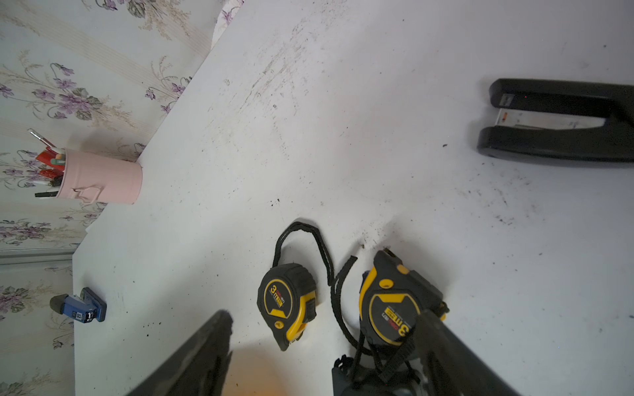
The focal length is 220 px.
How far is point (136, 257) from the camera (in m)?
0.462
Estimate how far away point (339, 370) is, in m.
0.189
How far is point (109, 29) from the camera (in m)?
0.366
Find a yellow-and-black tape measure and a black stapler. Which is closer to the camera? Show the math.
Yellow-and-black tape measure: pixel (287, 292), depth: about 22.0 cm
Black stapler: pixel (569, 121), depth: about 14.1 cm
Comparison: 14.1 < 22.0
Closer: black stapler
